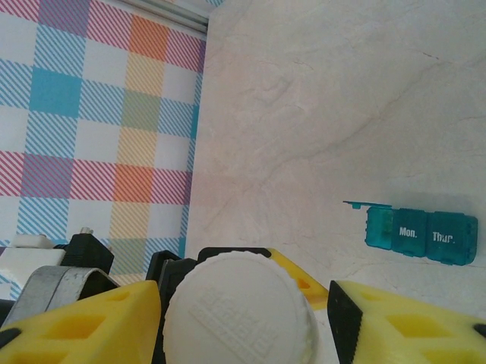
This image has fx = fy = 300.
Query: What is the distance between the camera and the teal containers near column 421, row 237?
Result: 24.7 cm.
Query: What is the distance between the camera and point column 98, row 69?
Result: 65.6 cm.
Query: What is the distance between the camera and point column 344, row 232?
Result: 33.8 cm.
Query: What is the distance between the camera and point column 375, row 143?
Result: 31.6 cm.
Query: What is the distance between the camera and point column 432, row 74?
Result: 27.3 cm.
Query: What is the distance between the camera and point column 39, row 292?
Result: 9.9 cm.
